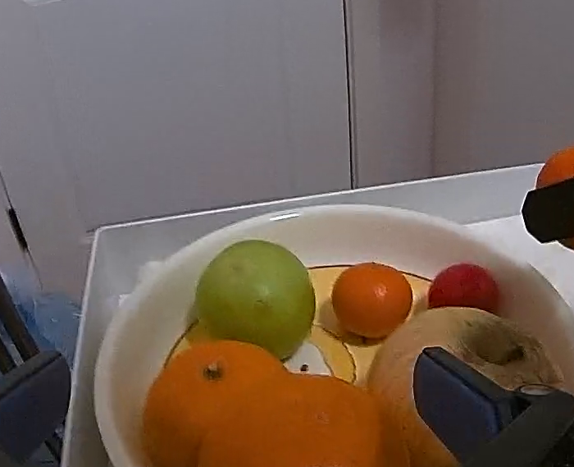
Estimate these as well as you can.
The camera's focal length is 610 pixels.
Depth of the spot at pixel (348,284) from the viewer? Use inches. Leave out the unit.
10.6

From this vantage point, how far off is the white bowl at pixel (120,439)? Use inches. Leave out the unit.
8.0

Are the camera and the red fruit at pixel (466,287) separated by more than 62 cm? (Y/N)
N

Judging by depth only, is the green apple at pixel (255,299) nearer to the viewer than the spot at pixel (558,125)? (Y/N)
Y

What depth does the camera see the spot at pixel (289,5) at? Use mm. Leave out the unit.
1107

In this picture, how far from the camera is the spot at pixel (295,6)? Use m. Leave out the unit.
1.111

